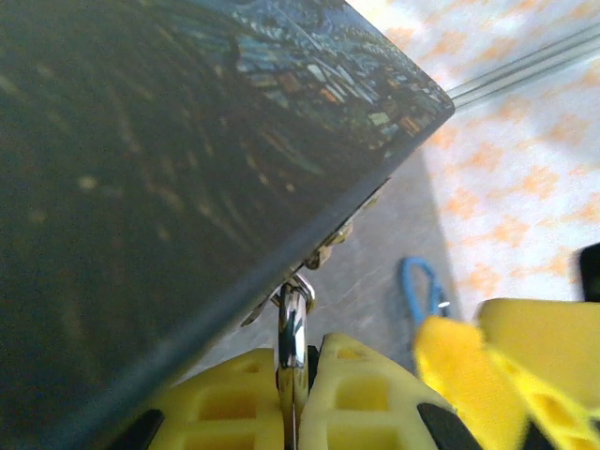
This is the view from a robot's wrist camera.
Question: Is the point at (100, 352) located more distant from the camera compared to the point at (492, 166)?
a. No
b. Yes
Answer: a.

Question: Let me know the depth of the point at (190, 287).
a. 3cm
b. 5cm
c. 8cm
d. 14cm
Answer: b.

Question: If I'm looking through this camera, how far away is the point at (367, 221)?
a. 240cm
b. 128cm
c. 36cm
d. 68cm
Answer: c.

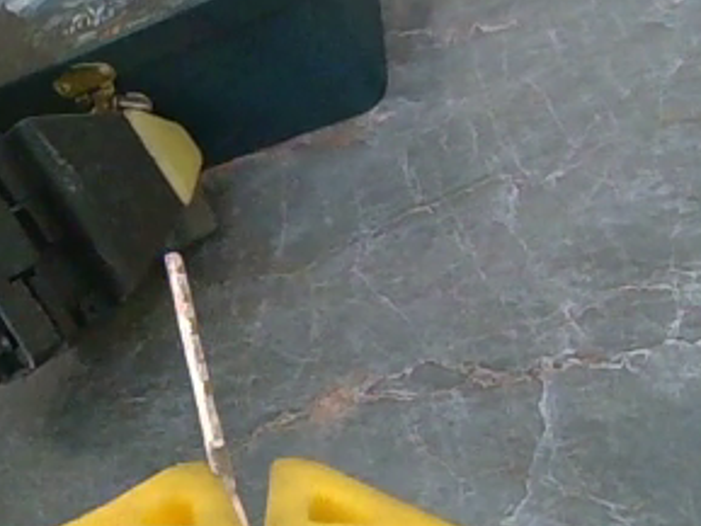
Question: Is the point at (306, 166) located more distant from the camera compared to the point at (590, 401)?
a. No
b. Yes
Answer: b.

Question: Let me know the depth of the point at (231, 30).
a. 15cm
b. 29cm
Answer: b.

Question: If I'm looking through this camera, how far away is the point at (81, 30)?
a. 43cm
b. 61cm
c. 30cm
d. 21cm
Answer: c.

